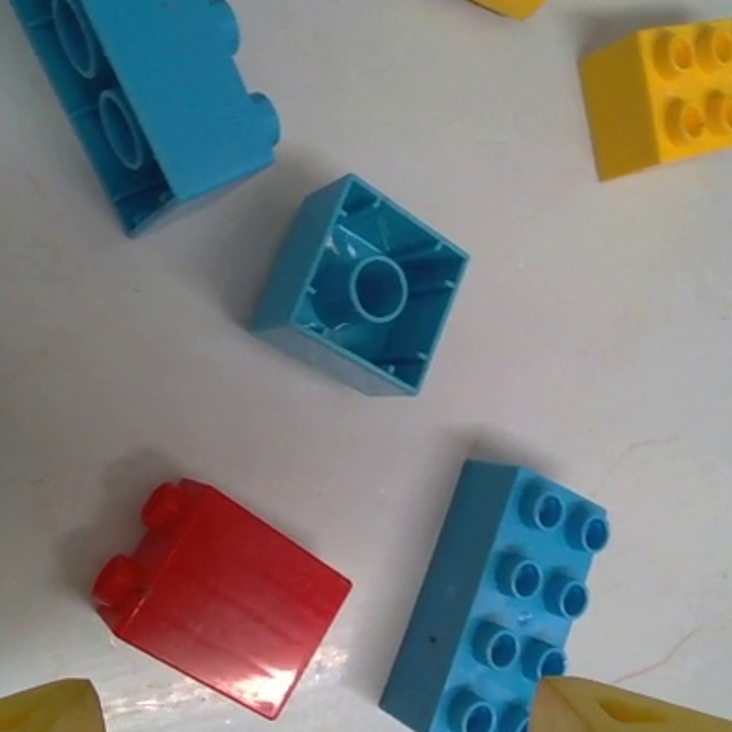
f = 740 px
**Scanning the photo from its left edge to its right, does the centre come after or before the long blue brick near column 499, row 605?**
Before.

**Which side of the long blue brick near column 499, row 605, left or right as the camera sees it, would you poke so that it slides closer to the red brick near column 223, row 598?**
Right.

